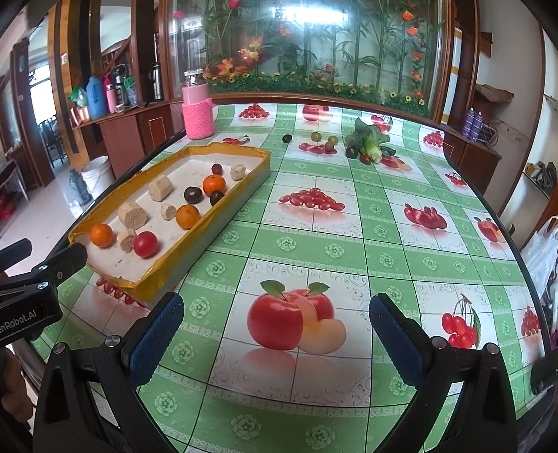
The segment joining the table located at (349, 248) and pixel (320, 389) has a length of 6.5 in.
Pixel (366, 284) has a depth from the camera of 8.7 in.
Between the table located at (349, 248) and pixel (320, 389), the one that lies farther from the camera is the table located at (349, 248).
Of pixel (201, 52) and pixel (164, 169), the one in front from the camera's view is pixel (164, 169).
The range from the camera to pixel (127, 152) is 51.6 in.
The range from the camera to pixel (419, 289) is 8.4 in.
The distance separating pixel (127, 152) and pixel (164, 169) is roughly 54.4 in.
